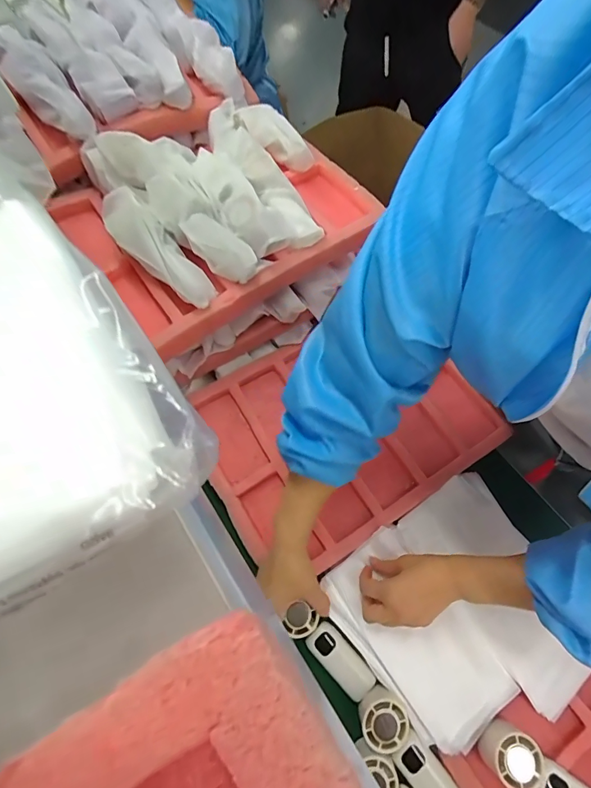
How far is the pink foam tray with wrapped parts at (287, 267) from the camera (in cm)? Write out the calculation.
Edges: (122, 299), (340, 168)
True span ~ 36.1 cm
Apparent span = sqrt((340 - 122)**2 + (299 - 168)**2) = 254 px
Focal length ~ 390 px
Distance = focal length * true span / apparent span = 390 * 36.1 / 254 = 55.4 cm
